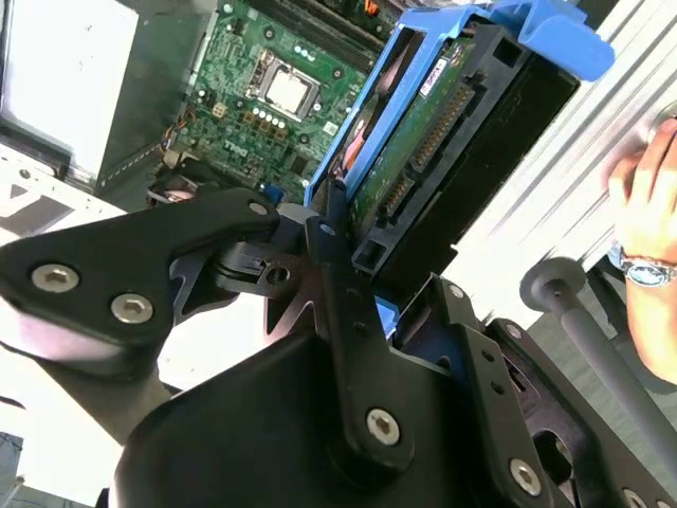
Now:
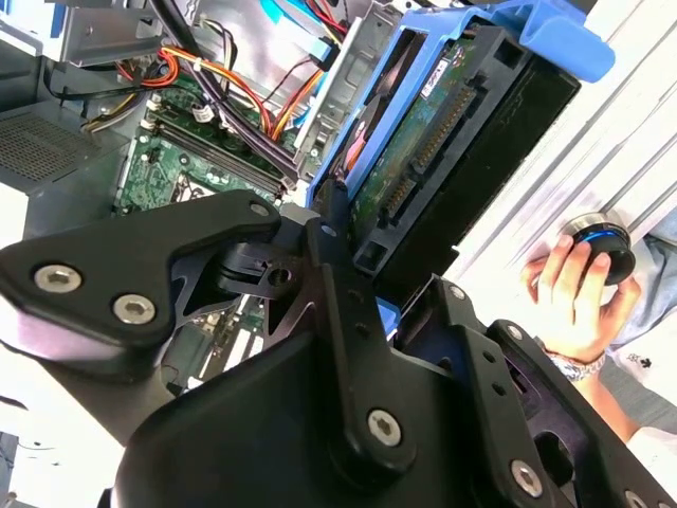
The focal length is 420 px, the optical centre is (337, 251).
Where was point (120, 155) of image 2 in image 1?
[200, 26]
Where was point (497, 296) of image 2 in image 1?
[583, 197]
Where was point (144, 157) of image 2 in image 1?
[228, 27]
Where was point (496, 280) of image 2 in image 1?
[584, 178]
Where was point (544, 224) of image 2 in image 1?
[641, 110]
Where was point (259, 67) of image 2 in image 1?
out of view
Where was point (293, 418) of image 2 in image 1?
on the gripper
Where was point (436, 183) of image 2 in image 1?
moved
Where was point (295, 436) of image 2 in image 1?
on the gripper
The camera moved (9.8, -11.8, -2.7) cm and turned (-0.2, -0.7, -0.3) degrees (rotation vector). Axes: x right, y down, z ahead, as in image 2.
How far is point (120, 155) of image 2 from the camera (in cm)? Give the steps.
In image 1: (200, 26)
Lens distortion: small
Corrected for the turn = (200, 26) rotated by (0.2, 0.7, 0.3) degrees = (207, 24)
Shift in y = 24 − 155 = -131 px
Pixels from centre = 24 − 251 = -227 px
Depth = (focal length × move down − pixels from centre × move ahead) / shift = (420 × (-11.8) − (-227) × (-2.7)) / (-131) = (-4956 − 612.9) / (-131) = -5568.9 / (-131) = 42.5 cm
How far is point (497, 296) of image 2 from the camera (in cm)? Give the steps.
In image 1: (583, 197)
Lens distortion: small
Corrected for the turn = (583, 197) rotated by (0.2, 0.7, 0.3) degrees = (590, 196)
Shift in y = 196 − 296 = -100 px
Pixels from centre = 196 − 251 = -55 px
Depth = (focal length × move down − pixels from centre × move ahead) / shift = (420 × (-11.8) − (-55) × (-2.7)) / (-100) = (-4956 − 148.5) / (-100) = -5104.5 / (-100) = 51.0 cm
